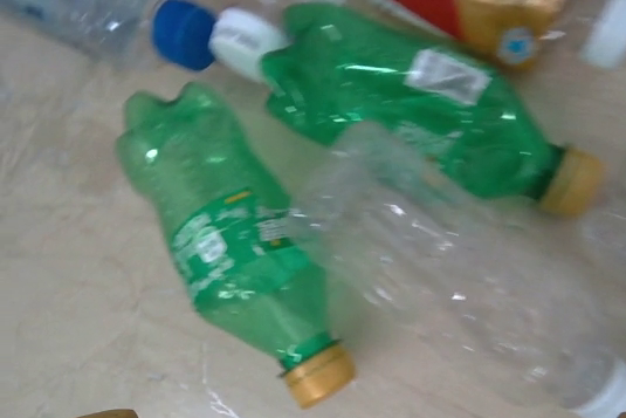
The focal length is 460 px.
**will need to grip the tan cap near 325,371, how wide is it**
1.7 cm

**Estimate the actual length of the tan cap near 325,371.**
2.9 cm

